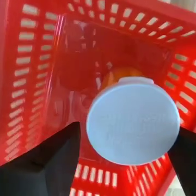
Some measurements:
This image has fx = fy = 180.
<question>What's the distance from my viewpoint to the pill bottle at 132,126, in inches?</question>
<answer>3.1 inches</answer>
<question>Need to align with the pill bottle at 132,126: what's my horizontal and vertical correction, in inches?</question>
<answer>right 0.0 inches, up 0.6 inches</answer>
